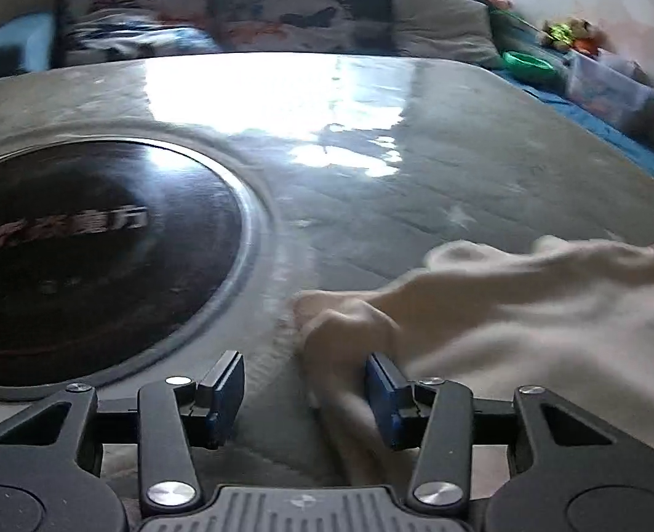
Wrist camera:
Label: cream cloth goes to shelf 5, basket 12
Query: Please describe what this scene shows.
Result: A shiny grey table with a round black plate set into it fills most of the view, and a crumpled cream cloth lies on the right. Two dark gripper fingers reach in from the bottom edge. Cushions, a green bowl and a clear plastic bin can be seen in the background.
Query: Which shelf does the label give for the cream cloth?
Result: Shelf 5
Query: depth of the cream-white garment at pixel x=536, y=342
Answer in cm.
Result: 18 cm
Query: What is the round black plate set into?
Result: The grey tabletop
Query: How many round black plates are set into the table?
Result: One
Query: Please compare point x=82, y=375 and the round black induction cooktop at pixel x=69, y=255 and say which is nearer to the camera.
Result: point x=82, y=375
